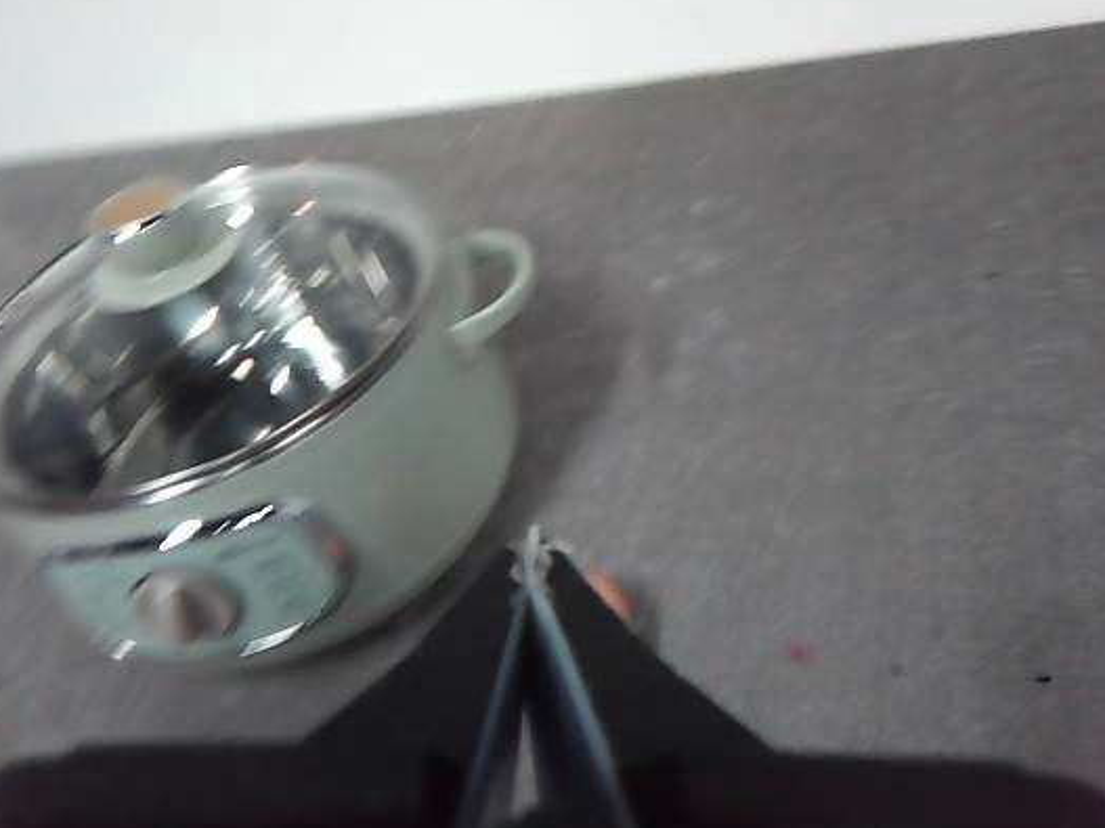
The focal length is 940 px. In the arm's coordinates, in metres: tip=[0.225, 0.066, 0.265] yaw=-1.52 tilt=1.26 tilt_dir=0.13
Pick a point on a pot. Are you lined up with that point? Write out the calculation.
Pot: pixel (273, 493)
Spot straight below the gripper: below the picture
Offset right in the picture ≈ -0.132 m
Offset up in the picture ≈ 0.162 m
Picture right, in the arm's axes = (cos(yaw), sin(yaw)) = (cos(-1.52), sin(-1.52)) = (0.051, -0.999)
Picture up, in the arm's axes = (-sin(yaw), cos(yaw)) = (0.999, 0.051)
Move = offset right × picture right + offset up × picture up = -0.132 × (0.051, -0.999) + 0.162 × (0.999, 0.051) = (0.155, 0.140) m
Target = tip + move = (0.225, 0.066) + (0.155, 0.140) = (0.380, 0.206) m
Distance to move = √(0.155² + 0.140²) = 0.209 m
Lined up (within 0.02 m)? 0.209 ≥ 0.02, so no
